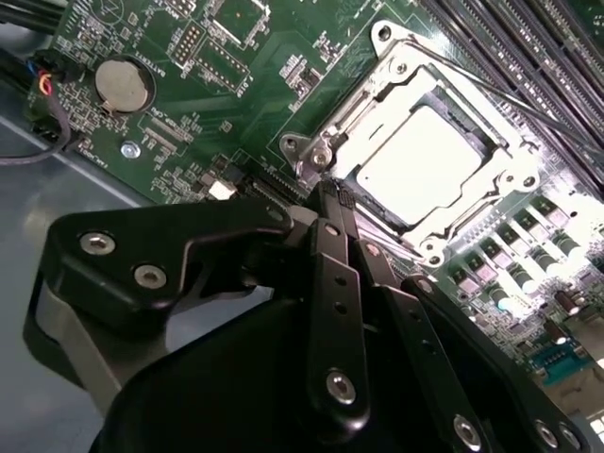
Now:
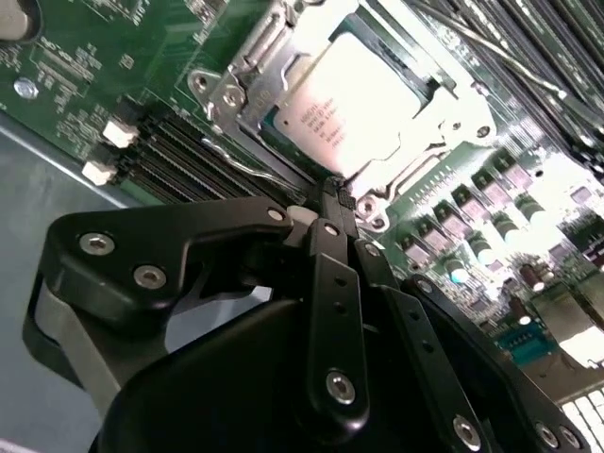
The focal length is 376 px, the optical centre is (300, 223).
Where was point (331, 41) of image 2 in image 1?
[412, 113]
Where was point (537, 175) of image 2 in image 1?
[572, 215]
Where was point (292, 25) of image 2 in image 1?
[379, 100]
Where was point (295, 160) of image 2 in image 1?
[371, 209]
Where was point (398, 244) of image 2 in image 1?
[450, 277]
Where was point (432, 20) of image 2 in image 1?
[492, 94]
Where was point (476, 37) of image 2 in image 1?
[527, 107]
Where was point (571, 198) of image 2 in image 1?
[599, 234]
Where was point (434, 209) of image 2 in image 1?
[482, 246]
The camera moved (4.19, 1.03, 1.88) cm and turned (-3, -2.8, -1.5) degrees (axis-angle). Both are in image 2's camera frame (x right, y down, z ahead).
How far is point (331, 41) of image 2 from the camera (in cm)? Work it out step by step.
Match in image 1: (412, 113)
Lens distortion: small
Corrected for the turn = (412, 113) rotated by (3, 2.8, 1.5) degrees = (438, 93)
Disparity in x = 438 - 331 = 107 px
Pixels from centre = 438 - 300 = 138 px
Depth = (focal length · move right - pixels from centre · move ahead) / disparity = (376 · 4.19 - 138 · 1.88) / 107 = (1575.44 - 259.44) / 107 = 1316 / 107 = 12.3 cm
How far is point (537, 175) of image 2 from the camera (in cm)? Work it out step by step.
Match in image 1: (572, 215)
Lens distortion: small
Corrected for the turn = (572, 215) rotated by (3, 2.8, 1.5) degrees = (602, 202)
Disparity in x = 602 - 537 = 65 px
Pixels from centre = 602 - 300 = 302 px
Depth = (focal length · move right - pixels from centre · move ahead) / disparity = (376 · 4.19 - 302 · 1.88) / 65 = (1575.44 - 567.76) / 65 = 1007.68 / 65 = 15.5 cm
